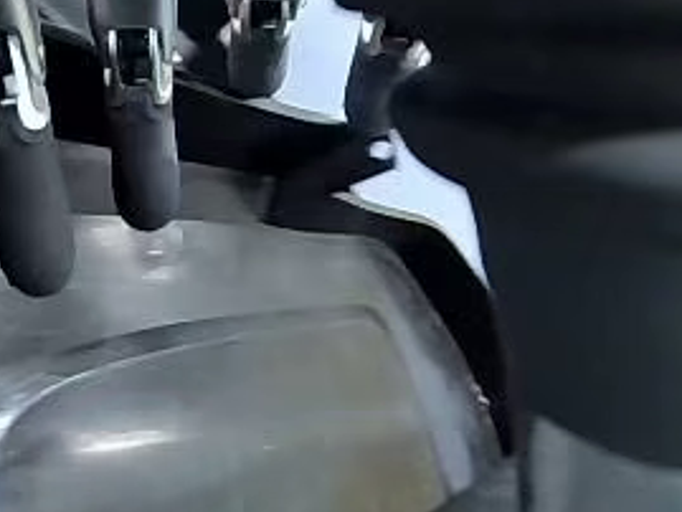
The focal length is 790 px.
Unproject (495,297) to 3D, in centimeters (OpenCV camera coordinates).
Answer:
(1.3, 0.4, 7.3)

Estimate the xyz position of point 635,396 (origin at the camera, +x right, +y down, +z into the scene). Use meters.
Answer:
(0.022, 0.011, 0.066)

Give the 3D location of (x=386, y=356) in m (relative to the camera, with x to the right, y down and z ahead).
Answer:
(0.016, 0.037, 0.300)

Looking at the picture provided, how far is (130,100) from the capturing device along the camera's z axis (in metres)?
0.163

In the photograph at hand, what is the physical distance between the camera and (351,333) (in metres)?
0.289

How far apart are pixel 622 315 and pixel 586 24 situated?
0.069 feet

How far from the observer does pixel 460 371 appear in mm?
334

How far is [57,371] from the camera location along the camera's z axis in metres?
0.177

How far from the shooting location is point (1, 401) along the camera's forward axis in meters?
0.162

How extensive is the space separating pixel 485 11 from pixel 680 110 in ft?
0.047

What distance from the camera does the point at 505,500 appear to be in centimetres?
19.0

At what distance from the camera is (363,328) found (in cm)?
29.7

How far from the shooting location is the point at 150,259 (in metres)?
0.225

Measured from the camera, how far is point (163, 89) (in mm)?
165
